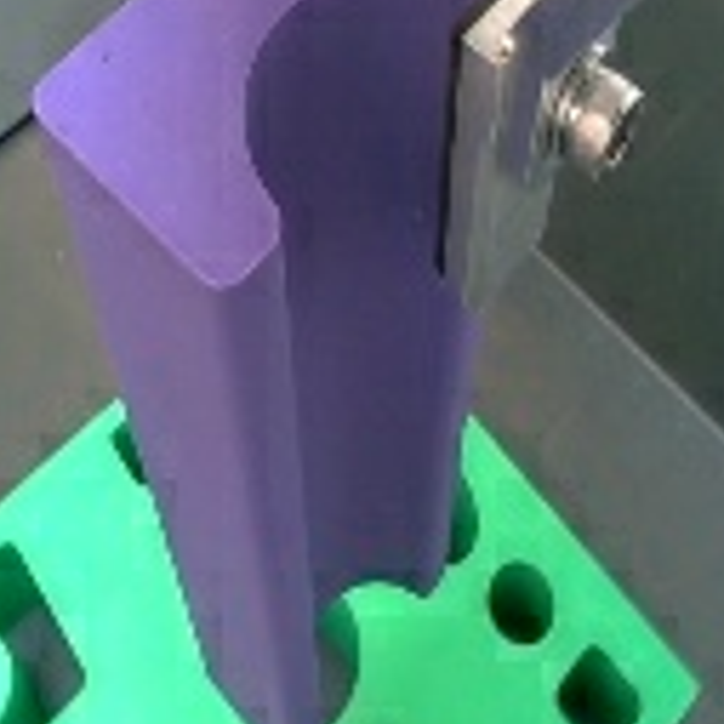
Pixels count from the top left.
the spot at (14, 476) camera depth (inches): 16.9
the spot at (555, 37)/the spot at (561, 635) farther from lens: spot at (561, 635)
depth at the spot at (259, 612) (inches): 6.1
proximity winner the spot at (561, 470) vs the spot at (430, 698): spot at (430, 698)
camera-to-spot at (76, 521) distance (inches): 14.4
